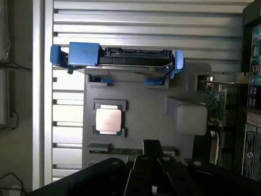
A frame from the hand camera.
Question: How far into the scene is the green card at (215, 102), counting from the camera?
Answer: 247 mm

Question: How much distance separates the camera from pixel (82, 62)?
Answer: 157 mm

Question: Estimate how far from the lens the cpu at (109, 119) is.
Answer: 301 mm

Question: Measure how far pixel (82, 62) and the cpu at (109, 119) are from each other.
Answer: 159 mm

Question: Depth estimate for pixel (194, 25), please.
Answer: 302 mm

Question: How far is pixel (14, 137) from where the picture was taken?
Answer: 1193 mm

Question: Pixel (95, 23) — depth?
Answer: 314 mm

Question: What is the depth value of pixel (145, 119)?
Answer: 311 mm

